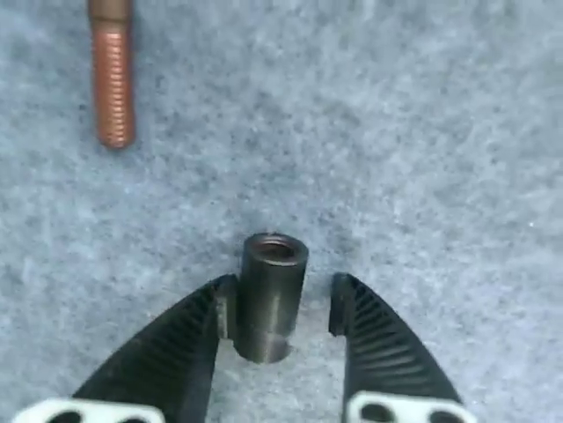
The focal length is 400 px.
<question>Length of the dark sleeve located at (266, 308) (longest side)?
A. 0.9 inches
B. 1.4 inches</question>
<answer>B. 1.4 inches</answer>
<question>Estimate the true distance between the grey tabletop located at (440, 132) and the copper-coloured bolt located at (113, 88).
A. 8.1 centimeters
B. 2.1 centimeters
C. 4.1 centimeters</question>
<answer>A. 8.1 centimeters</answer>
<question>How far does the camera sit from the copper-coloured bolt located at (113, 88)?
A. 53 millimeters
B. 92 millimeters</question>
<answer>B. 92 millimeters</answer>
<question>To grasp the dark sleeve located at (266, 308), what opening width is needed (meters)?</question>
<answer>0.017 meters</answer>
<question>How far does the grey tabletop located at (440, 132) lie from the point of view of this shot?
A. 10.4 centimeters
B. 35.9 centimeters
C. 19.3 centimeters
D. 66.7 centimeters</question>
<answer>A. 10.4 centimeters</answer>
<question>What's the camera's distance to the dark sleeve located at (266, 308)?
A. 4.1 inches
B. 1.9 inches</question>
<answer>A. 4.1 inches</answer>
